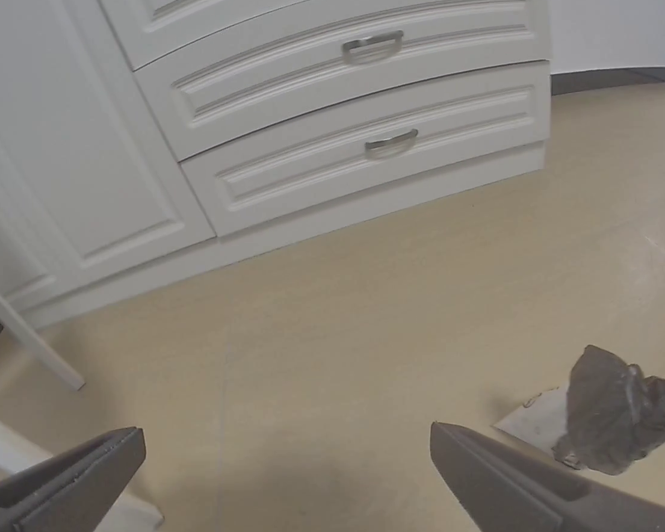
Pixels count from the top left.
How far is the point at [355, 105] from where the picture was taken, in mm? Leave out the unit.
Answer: 536
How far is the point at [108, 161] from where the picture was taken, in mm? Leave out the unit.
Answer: 486
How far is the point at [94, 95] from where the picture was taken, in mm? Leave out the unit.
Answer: 411
